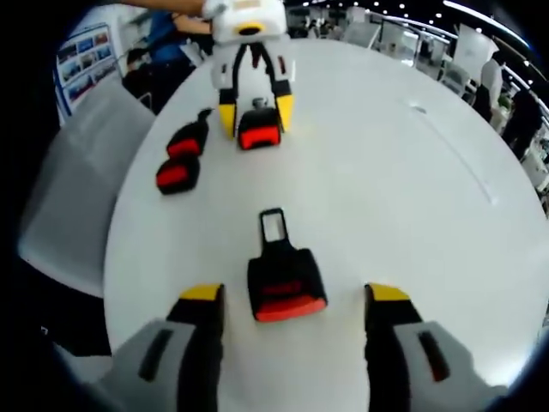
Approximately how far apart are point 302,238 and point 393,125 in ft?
0.791

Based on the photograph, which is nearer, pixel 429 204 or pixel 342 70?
pixel 429 204

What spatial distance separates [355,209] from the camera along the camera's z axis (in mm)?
160

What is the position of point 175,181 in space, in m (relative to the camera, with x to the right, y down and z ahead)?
(-0.120, -0.029, 0.173)

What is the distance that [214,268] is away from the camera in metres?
0.140

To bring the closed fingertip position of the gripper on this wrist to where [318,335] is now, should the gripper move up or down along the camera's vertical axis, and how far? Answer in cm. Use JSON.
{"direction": "down", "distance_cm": 3.2}

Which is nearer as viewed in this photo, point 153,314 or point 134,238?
point 153,314

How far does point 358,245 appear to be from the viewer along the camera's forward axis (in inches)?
5.58

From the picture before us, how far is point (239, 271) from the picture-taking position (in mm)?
137

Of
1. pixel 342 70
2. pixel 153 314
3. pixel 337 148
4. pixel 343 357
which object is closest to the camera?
pixel 343 357

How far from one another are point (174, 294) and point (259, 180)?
0.142 m

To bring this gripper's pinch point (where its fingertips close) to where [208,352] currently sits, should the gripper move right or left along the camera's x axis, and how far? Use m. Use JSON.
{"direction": "left", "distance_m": 0.038}

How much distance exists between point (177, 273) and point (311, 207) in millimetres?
141

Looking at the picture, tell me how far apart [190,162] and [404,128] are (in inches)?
12.59

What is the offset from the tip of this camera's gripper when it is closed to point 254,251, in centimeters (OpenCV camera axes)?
(-2.9, -2.6, 2.1)

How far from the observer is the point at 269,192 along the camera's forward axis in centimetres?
17.7

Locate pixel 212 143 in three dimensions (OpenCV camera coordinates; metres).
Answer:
(-0.101, -0.090, 0.231)

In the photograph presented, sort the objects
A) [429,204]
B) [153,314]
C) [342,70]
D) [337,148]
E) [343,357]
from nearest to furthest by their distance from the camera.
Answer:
1. [343,357]
2. [153,314]
3. [429,204]
4. [337,148]
5. [342,70]

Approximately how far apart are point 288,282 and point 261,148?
16.5cm

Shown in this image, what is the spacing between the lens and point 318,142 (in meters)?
0.212

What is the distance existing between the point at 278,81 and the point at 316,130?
0.274 ft

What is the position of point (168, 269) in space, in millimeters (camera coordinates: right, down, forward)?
(-110, 59, 140)

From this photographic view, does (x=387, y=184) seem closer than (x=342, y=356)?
No

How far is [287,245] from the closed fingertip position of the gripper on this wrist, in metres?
0.034

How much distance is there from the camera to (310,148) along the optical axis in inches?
8.15

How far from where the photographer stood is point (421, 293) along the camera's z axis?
110 mm

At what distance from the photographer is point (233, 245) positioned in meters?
0.150
